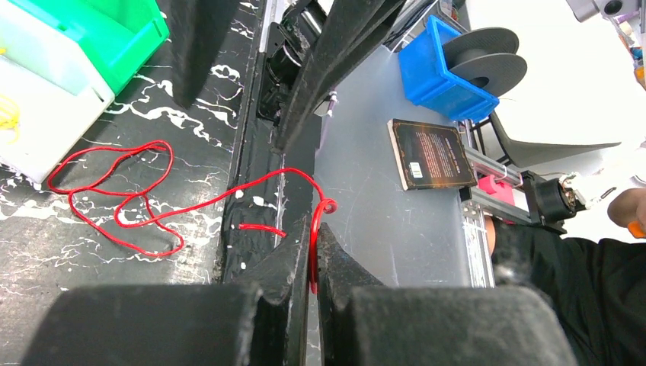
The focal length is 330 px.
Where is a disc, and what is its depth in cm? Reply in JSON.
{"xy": [494, 72], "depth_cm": 68.5}
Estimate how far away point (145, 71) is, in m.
0.42
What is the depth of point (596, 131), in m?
1.83
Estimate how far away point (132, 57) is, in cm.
37.5
